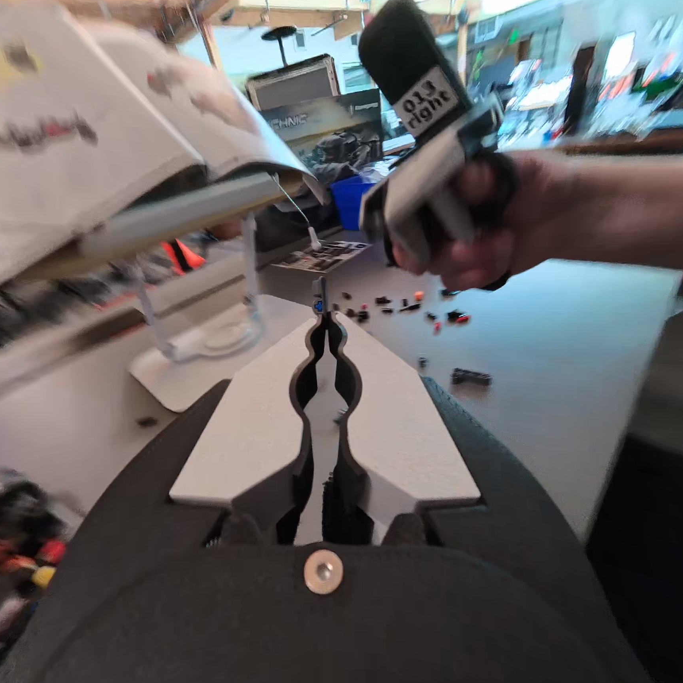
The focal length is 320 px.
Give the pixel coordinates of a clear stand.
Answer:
[209, 340]

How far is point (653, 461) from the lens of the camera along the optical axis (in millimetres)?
232

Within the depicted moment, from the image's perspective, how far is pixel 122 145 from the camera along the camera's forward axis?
25.5cm

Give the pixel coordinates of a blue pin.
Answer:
[319,307]

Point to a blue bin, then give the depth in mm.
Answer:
(347, 202), 730 mm

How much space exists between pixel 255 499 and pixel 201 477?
1.3 centimetres

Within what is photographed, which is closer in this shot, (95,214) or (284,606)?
(284,606)

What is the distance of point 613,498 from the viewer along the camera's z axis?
20.9 cm

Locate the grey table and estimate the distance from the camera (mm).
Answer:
[543, 361], 297 mm

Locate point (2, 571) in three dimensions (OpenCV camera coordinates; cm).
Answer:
(-20.5, 14.0, 17.9)

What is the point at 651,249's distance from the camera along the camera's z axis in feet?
0.866

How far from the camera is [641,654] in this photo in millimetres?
150

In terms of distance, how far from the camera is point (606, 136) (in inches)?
54.13

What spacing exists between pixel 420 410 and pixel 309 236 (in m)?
0.759

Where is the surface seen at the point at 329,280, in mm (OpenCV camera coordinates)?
(-21, -101, 541)

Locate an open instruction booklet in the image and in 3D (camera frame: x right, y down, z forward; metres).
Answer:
(81,134), at (-0.206, -0.162, 0.247)

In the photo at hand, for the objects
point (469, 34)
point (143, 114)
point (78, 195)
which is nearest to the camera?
point (78, 195)

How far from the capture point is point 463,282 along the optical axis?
24.9cm

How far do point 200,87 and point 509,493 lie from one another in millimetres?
465

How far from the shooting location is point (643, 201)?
25.2 cm

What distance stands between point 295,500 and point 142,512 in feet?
0.102

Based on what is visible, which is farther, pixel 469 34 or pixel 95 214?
pixel 469 34
